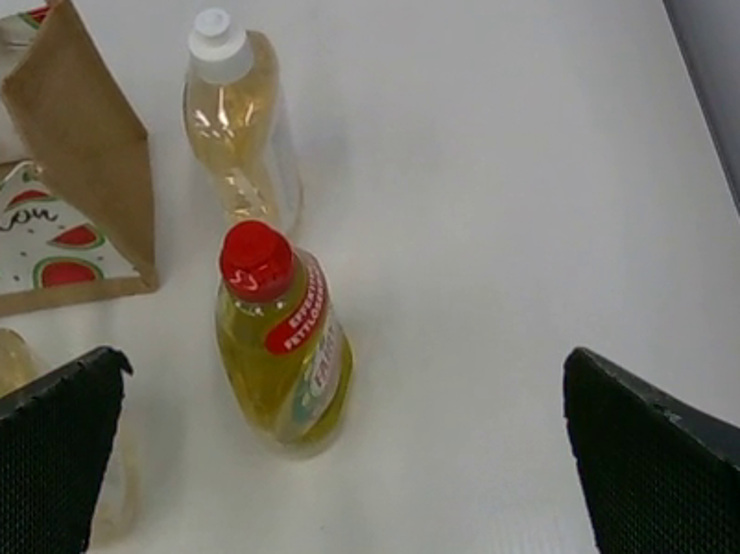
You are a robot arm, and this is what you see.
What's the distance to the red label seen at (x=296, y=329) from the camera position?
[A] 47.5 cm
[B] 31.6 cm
B
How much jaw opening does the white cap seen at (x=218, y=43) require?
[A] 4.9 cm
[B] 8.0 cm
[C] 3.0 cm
C
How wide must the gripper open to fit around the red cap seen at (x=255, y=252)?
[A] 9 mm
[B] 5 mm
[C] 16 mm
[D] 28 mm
D
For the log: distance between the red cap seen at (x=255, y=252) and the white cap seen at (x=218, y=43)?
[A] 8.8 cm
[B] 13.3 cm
B
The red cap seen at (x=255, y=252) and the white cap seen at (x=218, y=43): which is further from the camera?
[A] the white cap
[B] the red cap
A
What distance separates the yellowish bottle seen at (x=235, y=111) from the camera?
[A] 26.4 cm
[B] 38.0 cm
B
